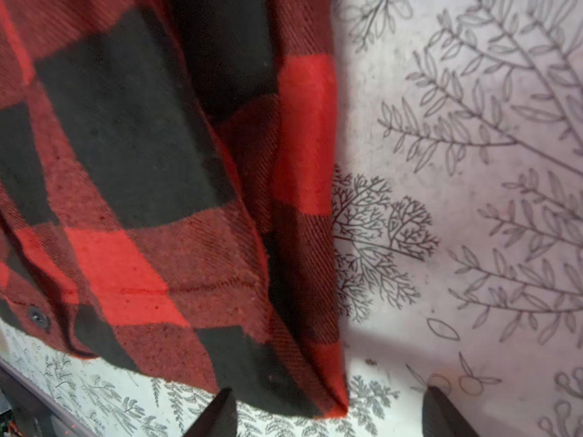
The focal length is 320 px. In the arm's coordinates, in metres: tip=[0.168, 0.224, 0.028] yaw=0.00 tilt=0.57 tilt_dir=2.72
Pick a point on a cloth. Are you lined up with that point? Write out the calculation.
Cloth: at (127, 183)
Going straight down, the gripper lands at: (348, 377)
Offset right in the picture ≈ -0.044 m
Offset up in the picture ≈ 0.062 m
Picture right, in the arm's axes = (cos(yaw), sin(yaw)) = (cos(0.00), sin(0.00)) = (1.000, 0.000)
Picture up, in the arm's axes = (-sin(yaw), cos(yaw)) = (0.000, 1.000)
Move = offset right × picture right + offset up × picture up = -0.044 × (1.000, 0.000) + 0.062 × (0.000, 1.000) = (-0.044, 0.062) m
Goal = tip + move = (0.168, 0.224) + (-0.044, 0.062) = (0.124, 0.286) m
Distance to move = √((-0.044)² + 0.062²) = 0.076 m
Lined up (within 0.02 m)? 0.076 ≥ 0.02, so no
